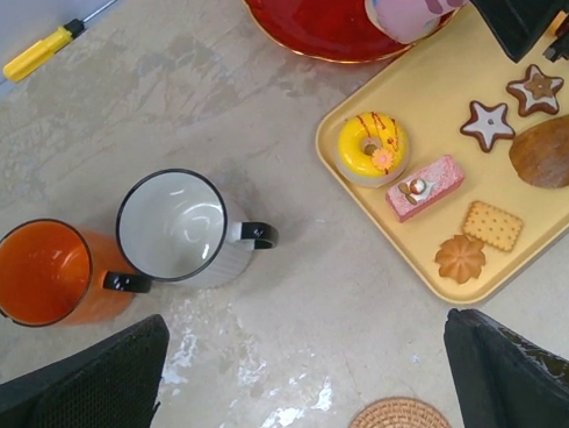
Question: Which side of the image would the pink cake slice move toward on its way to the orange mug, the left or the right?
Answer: Left

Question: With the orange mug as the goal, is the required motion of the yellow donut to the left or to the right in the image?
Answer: Left

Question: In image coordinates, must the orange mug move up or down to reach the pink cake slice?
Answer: Up

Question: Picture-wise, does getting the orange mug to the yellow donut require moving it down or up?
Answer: Up

